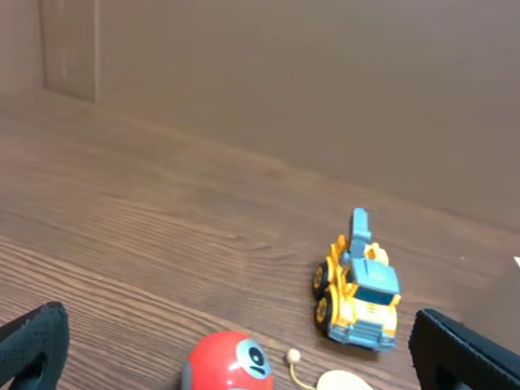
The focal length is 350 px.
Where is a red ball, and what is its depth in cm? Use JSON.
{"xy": [226, 364], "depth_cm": 21.0}
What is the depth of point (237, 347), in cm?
22.0
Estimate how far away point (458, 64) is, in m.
0.492
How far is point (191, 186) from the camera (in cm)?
47.7
